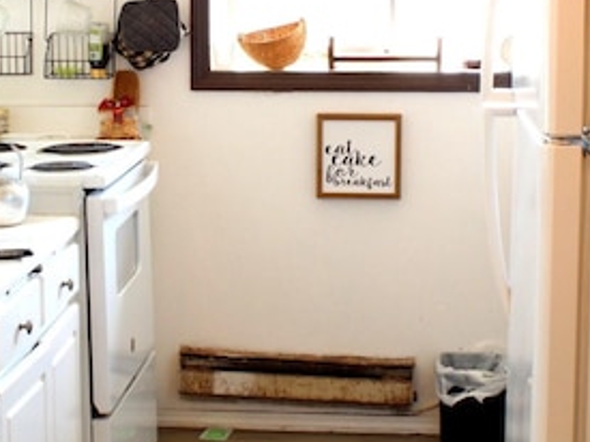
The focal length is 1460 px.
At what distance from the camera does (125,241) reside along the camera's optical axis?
406 cm

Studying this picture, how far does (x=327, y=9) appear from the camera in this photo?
4.68 m

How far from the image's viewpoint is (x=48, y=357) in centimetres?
329

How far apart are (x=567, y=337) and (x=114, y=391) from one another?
1.71 m

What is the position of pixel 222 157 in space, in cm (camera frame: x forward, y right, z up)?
(460, -23, 20)

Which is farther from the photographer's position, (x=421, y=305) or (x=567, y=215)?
(x=421, y=305)

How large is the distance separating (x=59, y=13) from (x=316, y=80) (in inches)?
33.0

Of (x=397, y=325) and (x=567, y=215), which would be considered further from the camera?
(x=397, y=325)

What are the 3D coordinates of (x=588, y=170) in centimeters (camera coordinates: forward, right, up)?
(239, 48, 8)

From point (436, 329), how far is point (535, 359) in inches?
83.1

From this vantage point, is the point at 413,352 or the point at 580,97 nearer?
the point at 580,97

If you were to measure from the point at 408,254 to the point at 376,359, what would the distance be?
0.35 metres

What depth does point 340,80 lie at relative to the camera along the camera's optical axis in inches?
179

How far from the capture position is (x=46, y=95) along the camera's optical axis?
4603mm

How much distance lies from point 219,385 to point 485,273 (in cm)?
91

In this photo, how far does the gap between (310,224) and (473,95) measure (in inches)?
25.5

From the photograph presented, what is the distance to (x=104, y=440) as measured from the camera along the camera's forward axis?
12.4 feet

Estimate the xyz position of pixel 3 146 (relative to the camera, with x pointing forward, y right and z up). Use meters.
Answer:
(4.11, -0.83, 0.21)

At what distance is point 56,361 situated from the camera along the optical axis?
3.37 m

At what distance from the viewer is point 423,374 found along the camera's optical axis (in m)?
4.67

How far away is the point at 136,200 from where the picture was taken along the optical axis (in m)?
3.95
